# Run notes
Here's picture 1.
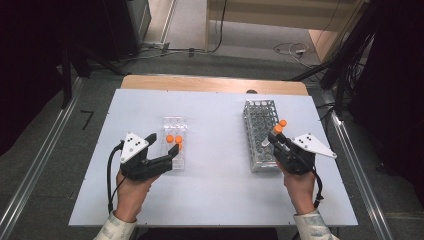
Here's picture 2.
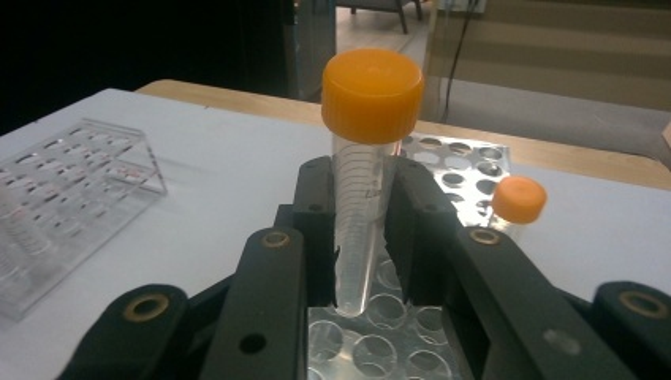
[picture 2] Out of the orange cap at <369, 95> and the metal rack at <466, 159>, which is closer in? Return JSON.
{"result": "orange cap"}

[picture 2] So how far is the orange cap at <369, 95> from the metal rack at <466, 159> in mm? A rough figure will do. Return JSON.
{"result_mm": 232}

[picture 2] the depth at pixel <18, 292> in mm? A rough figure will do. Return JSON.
{"result_mm": 246}

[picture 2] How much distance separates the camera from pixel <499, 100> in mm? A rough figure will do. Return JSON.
{"result_mm": 2022}

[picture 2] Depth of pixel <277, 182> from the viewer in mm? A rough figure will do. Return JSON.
{"result_mm": 366}

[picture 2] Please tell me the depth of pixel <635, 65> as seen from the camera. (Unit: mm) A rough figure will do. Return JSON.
{"result_mm": 1157}

